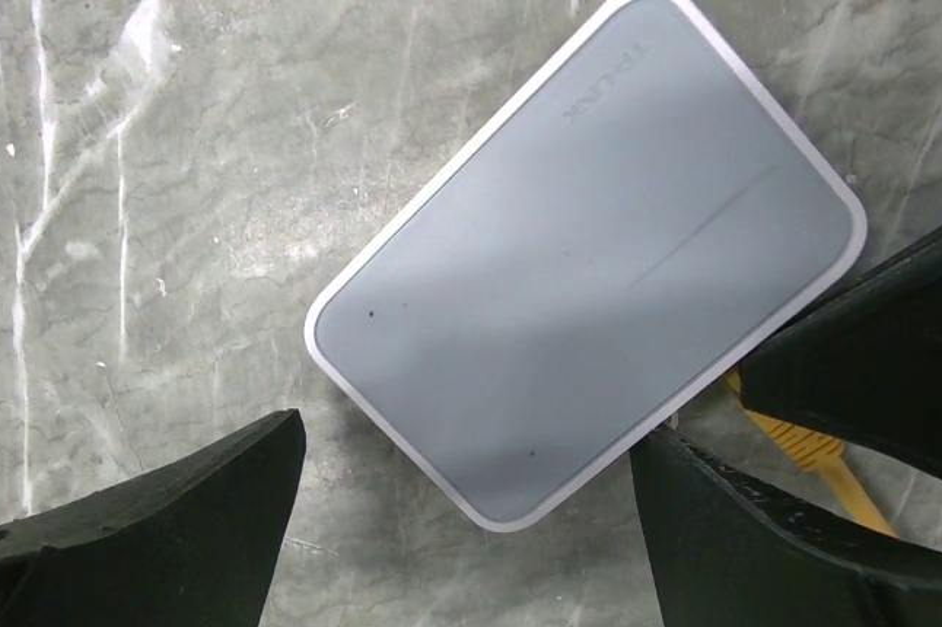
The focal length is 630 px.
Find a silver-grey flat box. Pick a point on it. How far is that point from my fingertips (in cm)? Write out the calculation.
Where the fingertips would meet: pixel (463, 428), depth ≈ 14.9 cm
Silver-grey flat box: pixel (588, 279), depth ≈ 12.7 cm
Ahead = object depth − fingertip depth = 12.7 − 14.9 = -2.2 cm
Right of the fingertips ≈ 2.6 cm
Down from the fingertips ≈ -3.2 cm
Total distance = √(ahead² + right² + down²) = √((-2.2)² + 2.6² + (-3.2)²) = 4.7 cm
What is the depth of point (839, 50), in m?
0.133
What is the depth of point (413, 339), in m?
0.135
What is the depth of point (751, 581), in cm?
8.2
